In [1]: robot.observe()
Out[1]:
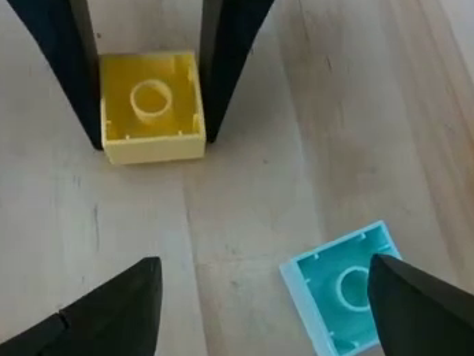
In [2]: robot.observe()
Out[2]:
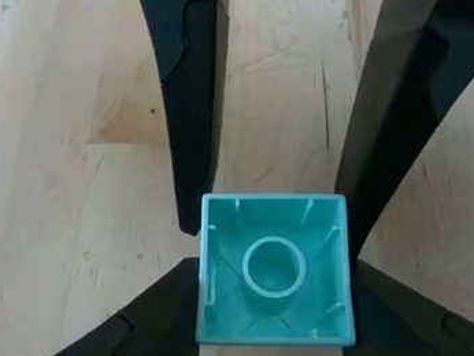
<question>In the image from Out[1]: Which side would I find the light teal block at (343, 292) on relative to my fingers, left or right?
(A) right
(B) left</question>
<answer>A</answer>
